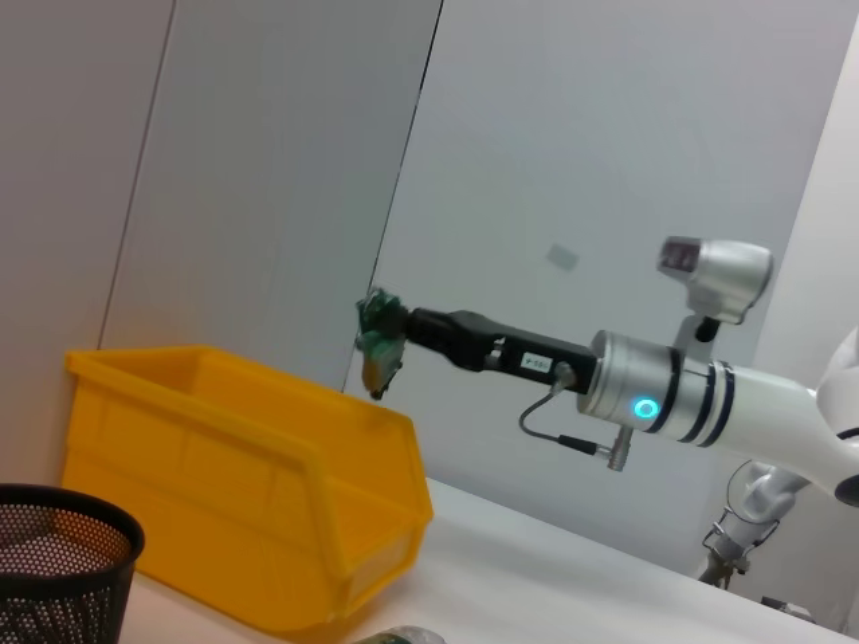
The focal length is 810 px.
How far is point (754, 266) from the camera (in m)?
0.525
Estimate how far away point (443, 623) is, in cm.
55.0
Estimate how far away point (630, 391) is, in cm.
55.6
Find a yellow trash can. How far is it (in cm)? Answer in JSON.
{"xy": [243, 470], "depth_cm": 46.6}
